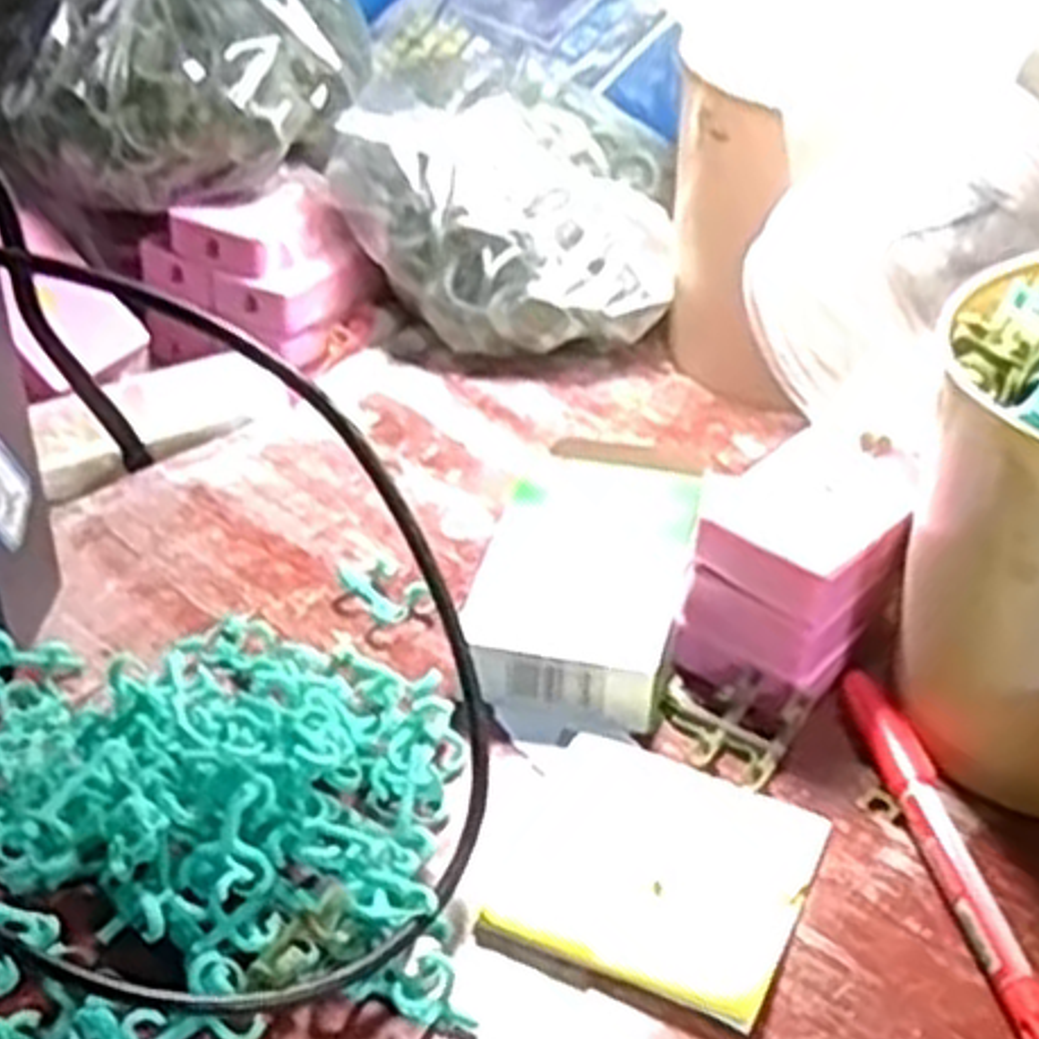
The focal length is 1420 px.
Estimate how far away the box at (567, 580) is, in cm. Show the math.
Opposite edges: (556, 453), (556, 743)
Real size ≈ 9.2 cm
Size in the image = 743 - 453 = 290 px
Depth = focal length * real size / size in the image = 1420 * 9.2 / 290 = 45.0 cm
